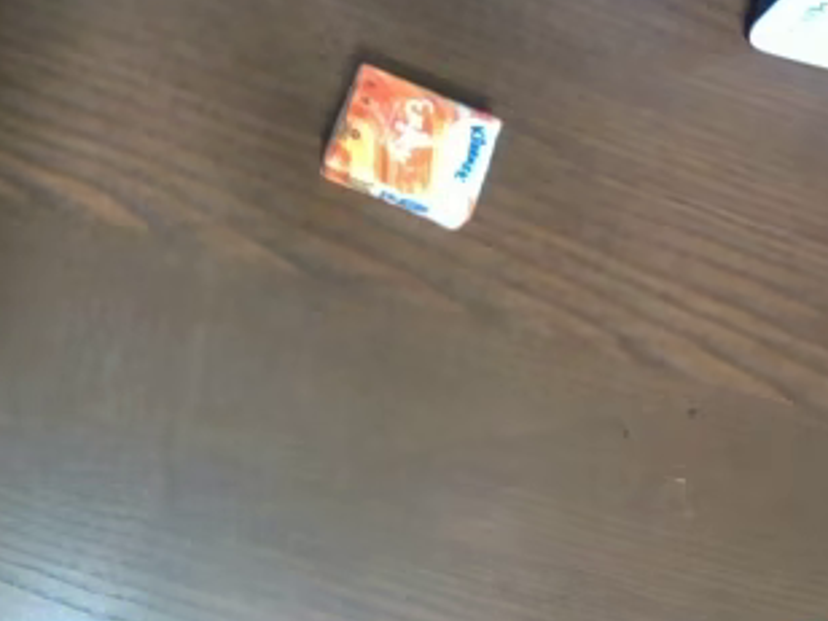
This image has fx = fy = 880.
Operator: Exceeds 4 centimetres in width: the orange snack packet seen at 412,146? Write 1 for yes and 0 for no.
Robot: 1
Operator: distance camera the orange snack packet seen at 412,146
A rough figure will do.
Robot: 42 centimetres
